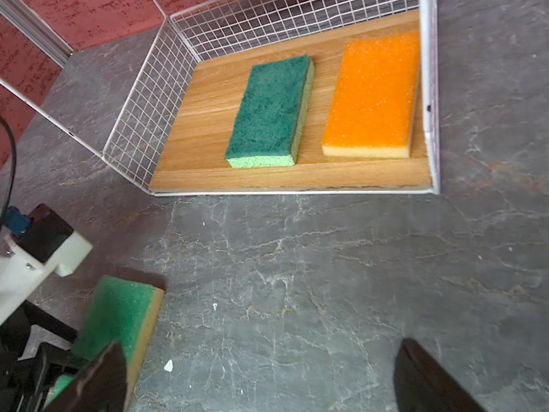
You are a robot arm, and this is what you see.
Does the orange sponge @ (373, 106) fall inside the left half of the frame?
Answer:
No.
If you covered the half of the photo that does show the orange sponge @ (373, 106), which half would stay visible, right or left?
Answer:
Left.
